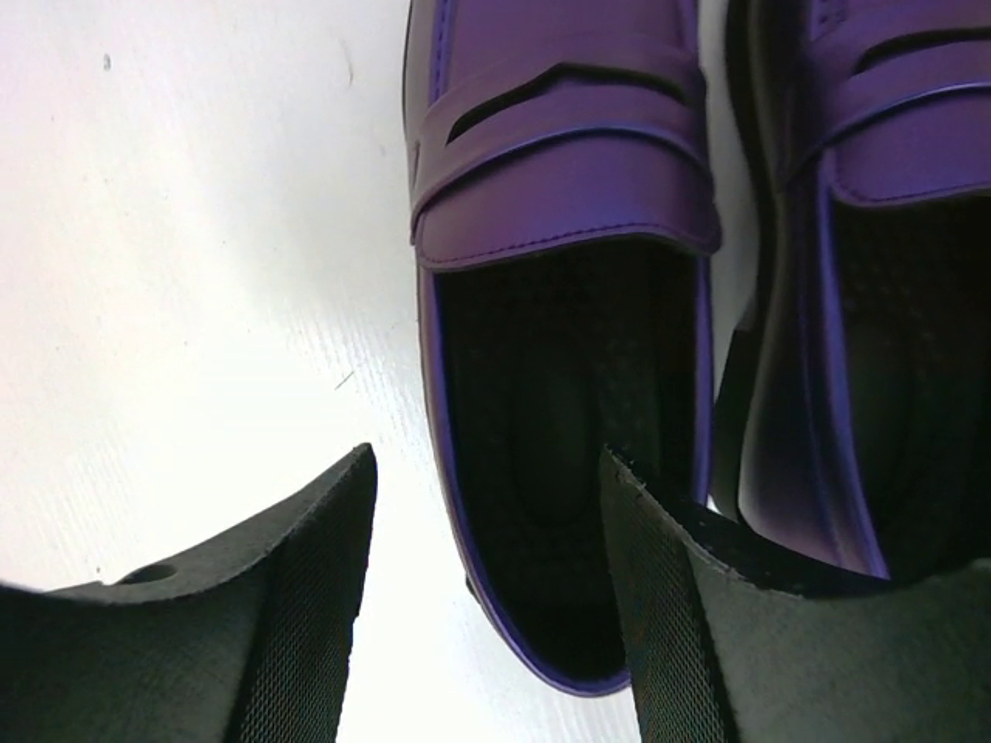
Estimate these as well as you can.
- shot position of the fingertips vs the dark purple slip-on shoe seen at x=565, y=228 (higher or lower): lower
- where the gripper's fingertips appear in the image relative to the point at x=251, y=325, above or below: below
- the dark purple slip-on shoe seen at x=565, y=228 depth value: 13.9 centimeters
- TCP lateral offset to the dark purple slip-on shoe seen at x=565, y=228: 1.9 centimeters right
